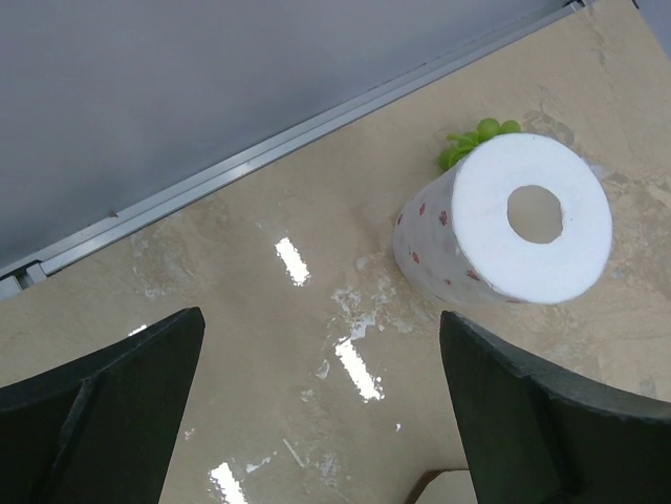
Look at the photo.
Operator: With the camera turning leftward, would whatever is at the centre of the current view leave the shot later or earlier than the aluminium strip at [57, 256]?
Robot: earlier
Operator: Pulling a string tight with the aluminium strip as the anchor and the cream-wrapped roll as the far end, which way does it stretch in the image, right or left?
Robot: right
Operator: If the gripper must move toward the cream-wrapped roll, should it shift right or left in this view?
Robot: right
